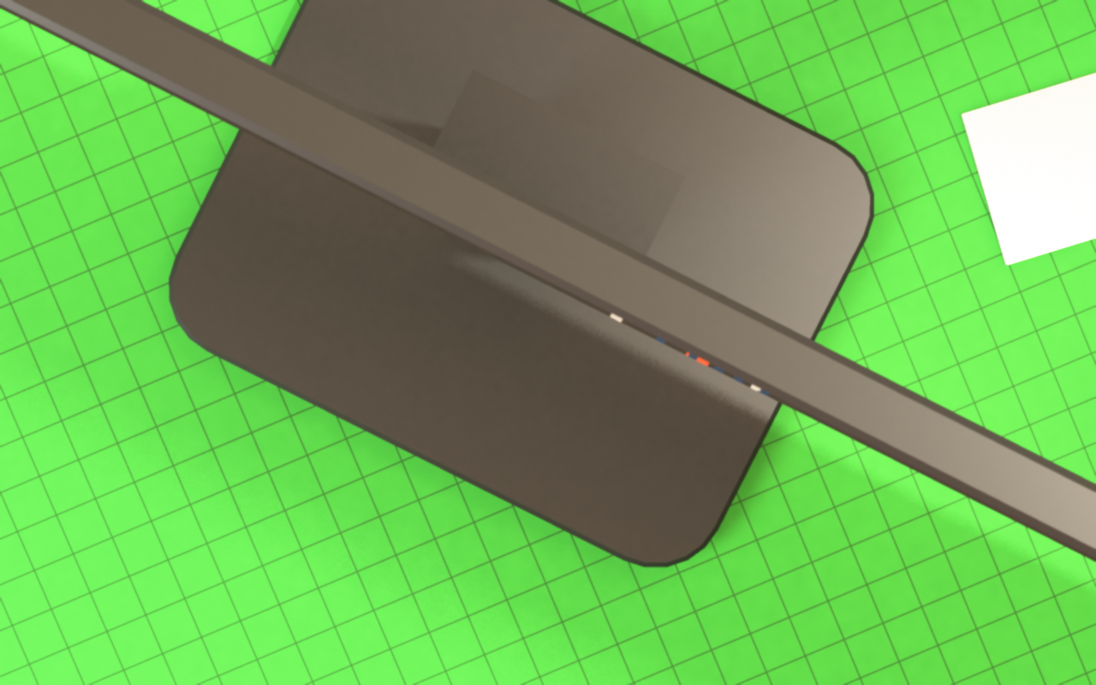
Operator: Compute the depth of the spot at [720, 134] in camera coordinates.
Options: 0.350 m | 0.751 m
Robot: 0.751 m
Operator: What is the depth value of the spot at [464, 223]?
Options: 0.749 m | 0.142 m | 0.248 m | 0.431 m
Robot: 0.248 m
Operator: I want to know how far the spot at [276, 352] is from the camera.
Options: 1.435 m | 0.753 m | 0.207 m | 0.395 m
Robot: 0.753 m
